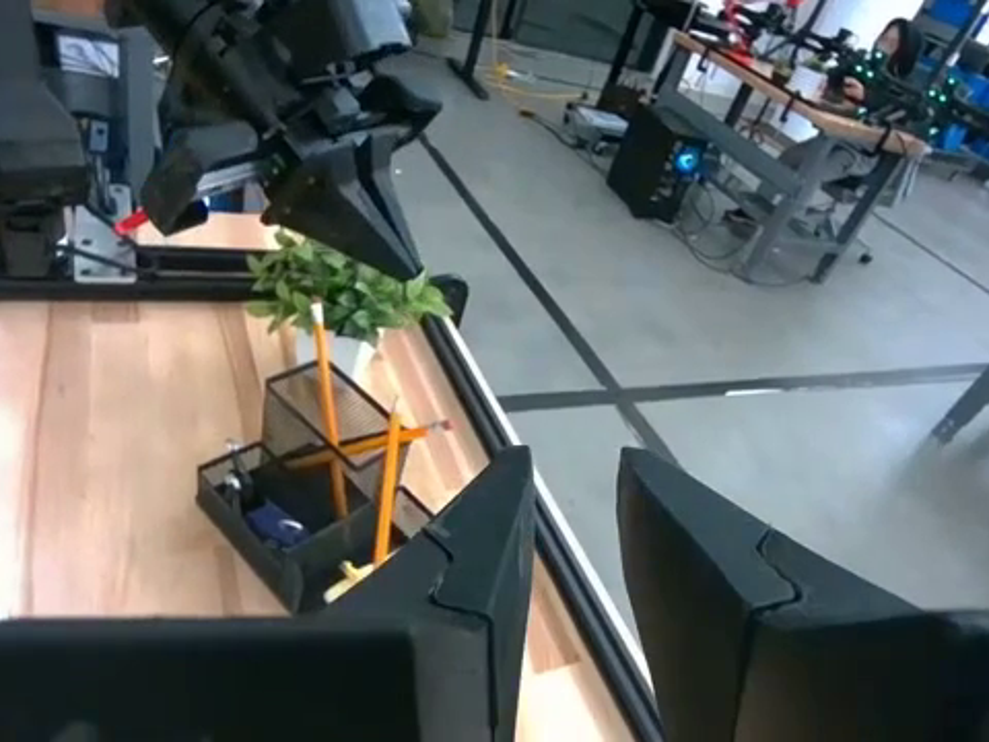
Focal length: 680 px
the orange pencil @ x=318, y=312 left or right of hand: left
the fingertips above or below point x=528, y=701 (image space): above
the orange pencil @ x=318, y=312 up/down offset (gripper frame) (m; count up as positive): -0.081
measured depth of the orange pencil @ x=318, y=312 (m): 0.493
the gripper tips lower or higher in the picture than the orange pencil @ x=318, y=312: lower
